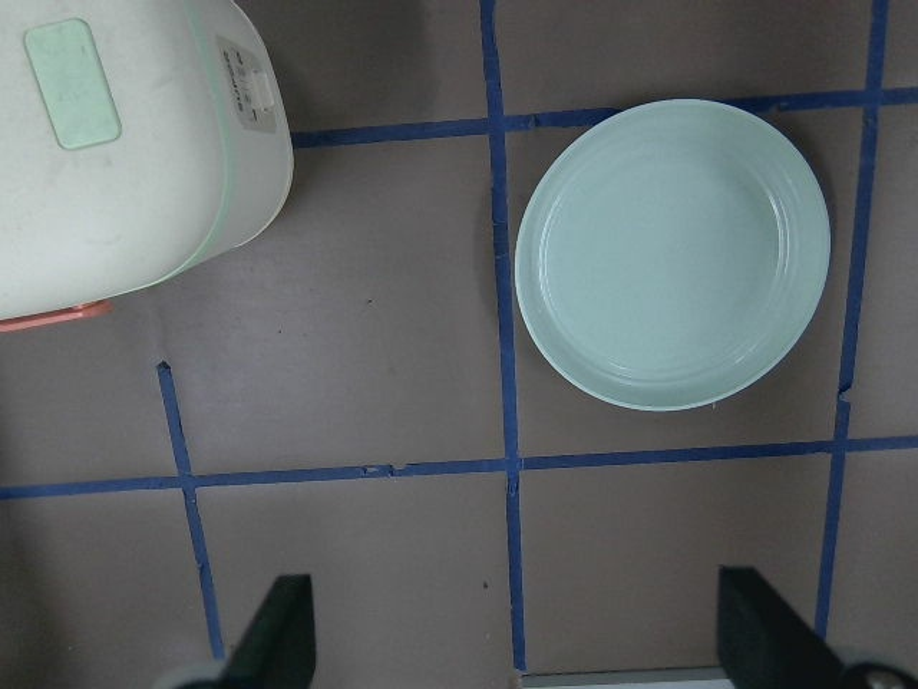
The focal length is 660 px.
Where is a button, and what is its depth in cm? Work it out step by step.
Location: (71, 62)
Edges: (41, 94), (104, 74)
Apparent size = sqrt((104 - 41)^2 + (94 - 74)^2) = 66 px
True size: about 2.5 cm
Depth = focal length * true size / apparent size = 660 * 2.5 / 66 = 25.0 cm
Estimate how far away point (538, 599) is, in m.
0.520
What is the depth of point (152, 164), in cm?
25.8
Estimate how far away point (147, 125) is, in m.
0.254
